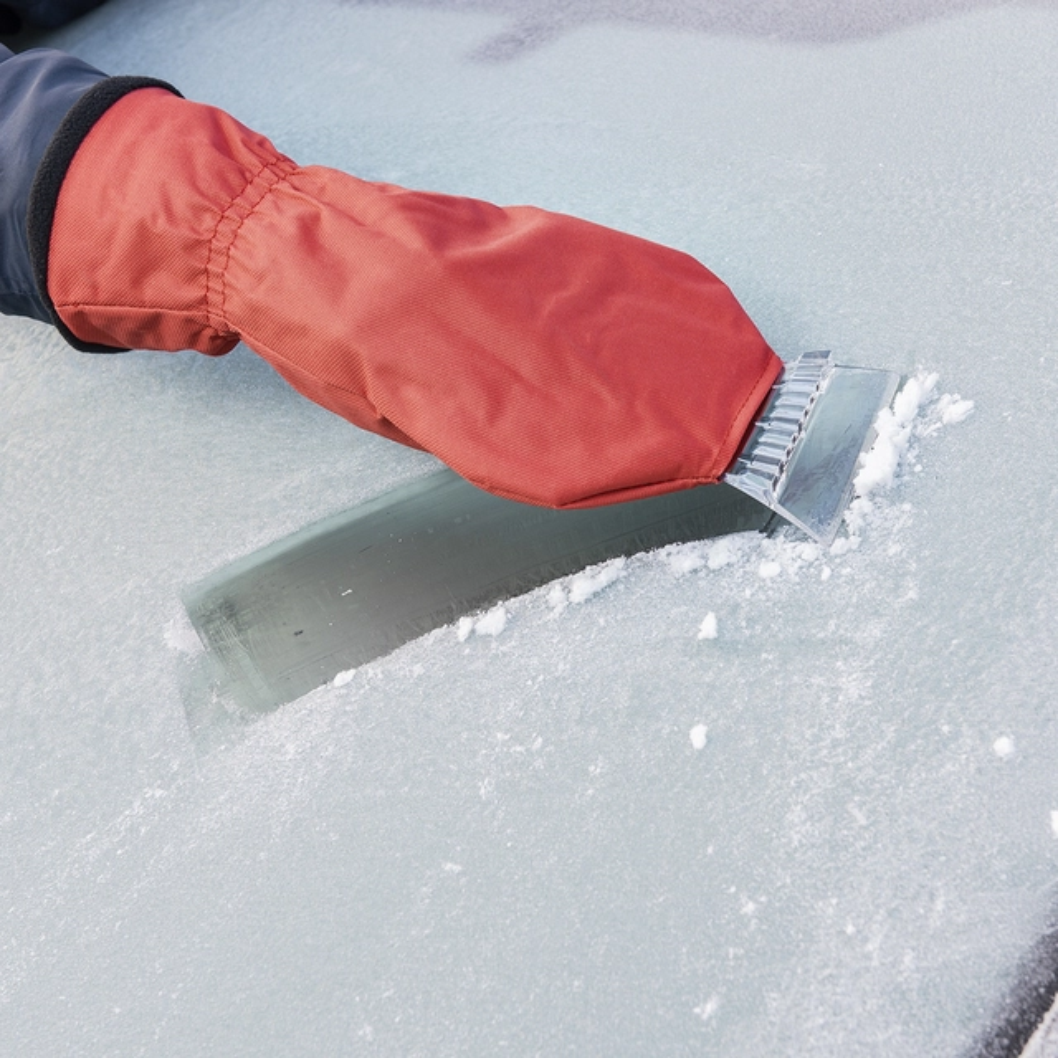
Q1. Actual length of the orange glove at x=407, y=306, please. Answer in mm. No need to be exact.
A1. ~310 mm

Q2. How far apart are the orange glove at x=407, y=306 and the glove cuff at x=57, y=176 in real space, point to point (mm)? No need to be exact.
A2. ~182 mm

